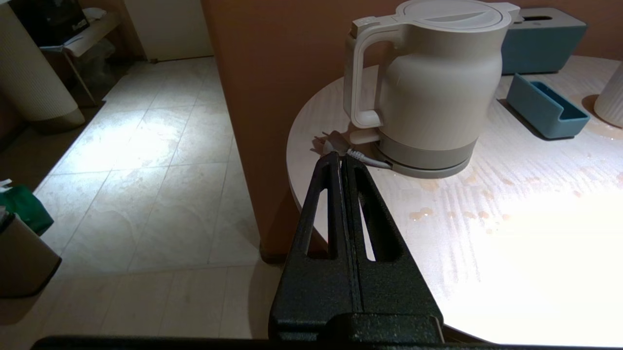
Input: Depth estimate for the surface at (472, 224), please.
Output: 0.380 metres
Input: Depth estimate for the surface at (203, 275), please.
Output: 1.241 metres
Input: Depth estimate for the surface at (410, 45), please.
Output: 0.353 metres
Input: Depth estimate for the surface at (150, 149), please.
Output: 1.855 metres
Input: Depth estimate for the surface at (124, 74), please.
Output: 2.622 metres
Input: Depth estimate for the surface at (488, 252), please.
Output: 0.351 metres
